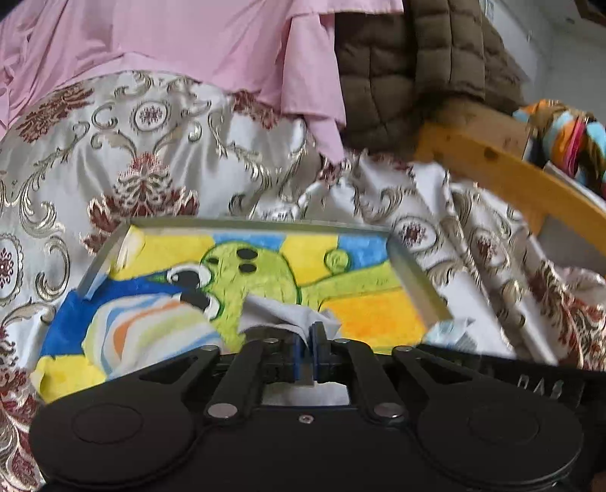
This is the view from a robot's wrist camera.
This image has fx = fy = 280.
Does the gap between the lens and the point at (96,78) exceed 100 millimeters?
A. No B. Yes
B

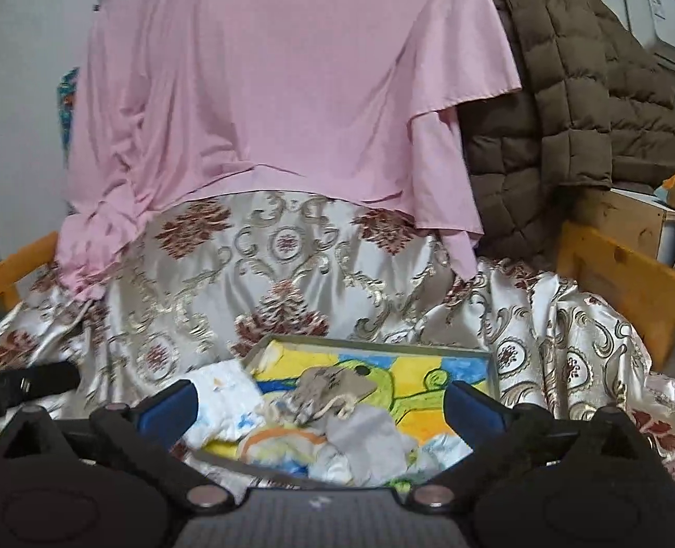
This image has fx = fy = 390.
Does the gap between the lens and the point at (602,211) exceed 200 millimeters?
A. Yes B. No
A

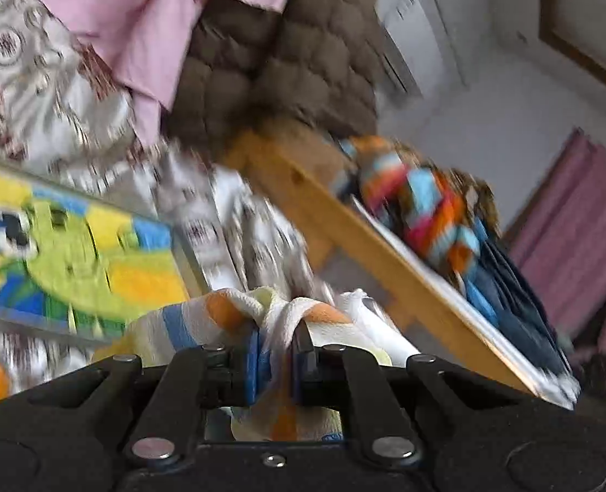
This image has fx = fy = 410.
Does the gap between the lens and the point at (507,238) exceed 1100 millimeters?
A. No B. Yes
B

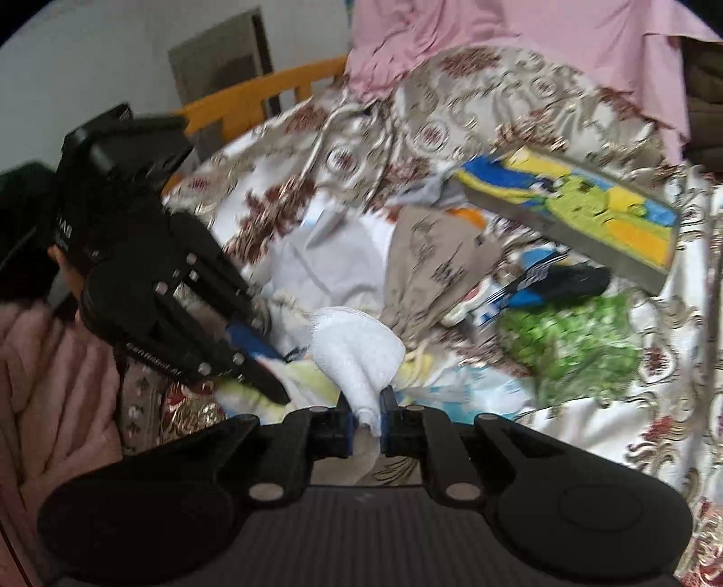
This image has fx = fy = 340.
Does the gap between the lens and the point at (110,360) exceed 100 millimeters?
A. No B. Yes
B

